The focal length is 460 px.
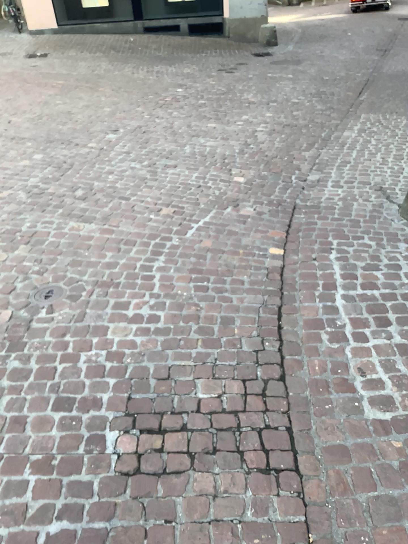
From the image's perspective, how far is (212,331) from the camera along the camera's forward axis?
2330 millimetres

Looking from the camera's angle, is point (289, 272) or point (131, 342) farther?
point (289, 272)

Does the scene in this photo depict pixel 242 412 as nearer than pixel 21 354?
Yes

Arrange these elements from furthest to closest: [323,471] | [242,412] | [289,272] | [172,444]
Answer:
[289,272]
[242,412]
[172,444]
[323,471]

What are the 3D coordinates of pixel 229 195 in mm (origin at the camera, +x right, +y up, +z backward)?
(224, 598, -3871)

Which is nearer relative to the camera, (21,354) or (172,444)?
(172,444)

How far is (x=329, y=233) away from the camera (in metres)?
3.23

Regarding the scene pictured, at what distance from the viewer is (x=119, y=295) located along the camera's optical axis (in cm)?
261

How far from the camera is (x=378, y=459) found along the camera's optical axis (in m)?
1.65

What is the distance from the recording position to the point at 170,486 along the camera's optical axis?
1.59m

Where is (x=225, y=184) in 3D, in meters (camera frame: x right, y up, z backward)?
(0.20, 0.72, -4.08)

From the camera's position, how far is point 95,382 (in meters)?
2.03

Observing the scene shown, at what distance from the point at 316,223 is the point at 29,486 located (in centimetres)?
255

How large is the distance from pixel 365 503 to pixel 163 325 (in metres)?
1.23

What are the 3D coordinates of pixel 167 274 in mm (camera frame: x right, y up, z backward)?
(-215, -49, -2799)

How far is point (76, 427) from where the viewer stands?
71.5 inches

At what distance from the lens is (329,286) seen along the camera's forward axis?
2.64m

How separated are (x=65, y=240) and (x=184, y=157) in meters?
1.96

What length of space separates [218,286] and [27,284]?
1136 millimetres

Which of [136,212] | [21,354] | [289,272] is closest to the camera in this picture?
[21,354]

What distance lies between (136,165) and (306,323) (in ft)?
9.01

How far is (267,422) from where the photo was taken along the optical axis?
1.83 metres

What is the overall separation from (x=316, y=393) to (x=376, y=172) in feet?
9.44
